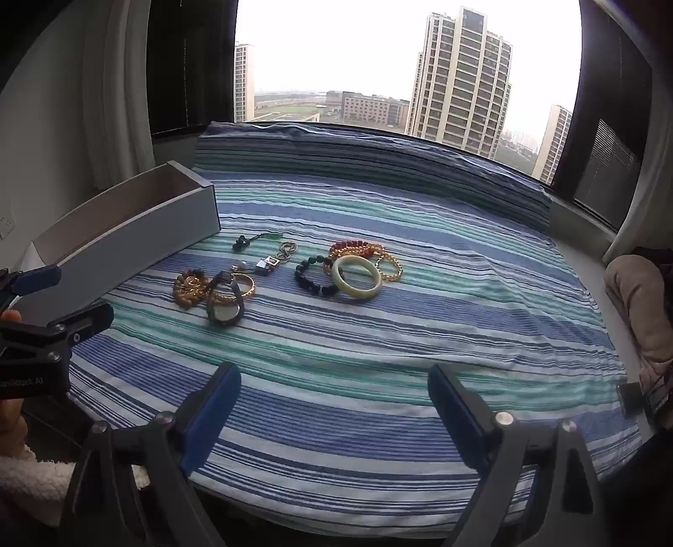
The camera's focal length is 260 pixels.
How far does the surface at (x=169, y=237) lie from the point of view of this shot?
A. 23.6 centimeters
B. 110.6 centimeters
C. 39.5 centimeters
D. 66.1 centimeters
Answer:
C
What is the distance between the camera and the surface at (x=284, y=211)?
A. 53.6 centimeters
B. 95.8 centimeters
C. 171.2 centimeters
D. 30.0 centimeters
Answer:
A
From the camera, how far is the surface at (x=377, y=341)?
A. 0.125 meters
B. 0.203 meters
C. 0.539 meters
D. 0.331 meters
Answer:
D
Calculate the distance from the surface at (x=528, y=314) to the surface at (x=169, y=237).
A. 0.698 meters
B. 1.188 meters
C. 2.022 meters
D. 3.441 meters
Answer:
A
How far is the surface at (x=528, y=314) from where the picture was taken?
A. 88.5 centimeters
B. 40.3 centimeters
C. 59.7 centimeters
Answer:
B
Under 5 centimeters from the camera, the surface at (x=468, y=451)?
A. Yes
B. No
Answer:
B
